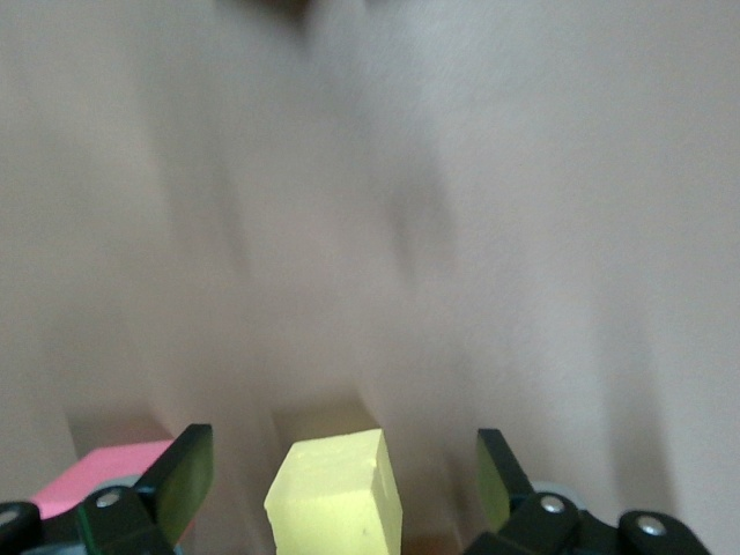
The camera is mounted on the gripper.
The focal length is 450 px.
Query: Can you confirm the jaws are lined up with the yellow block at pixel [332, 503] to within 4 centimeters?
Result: no
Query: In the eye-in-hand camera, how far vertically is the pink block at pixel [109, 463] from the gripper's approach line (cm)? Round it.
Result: 6 centimeters down
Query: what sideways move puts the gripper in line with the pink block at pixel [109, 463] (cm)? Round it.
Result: 16 centimeters to the left
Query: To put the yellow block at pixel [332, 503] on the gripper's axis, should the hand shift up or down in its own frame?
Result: down
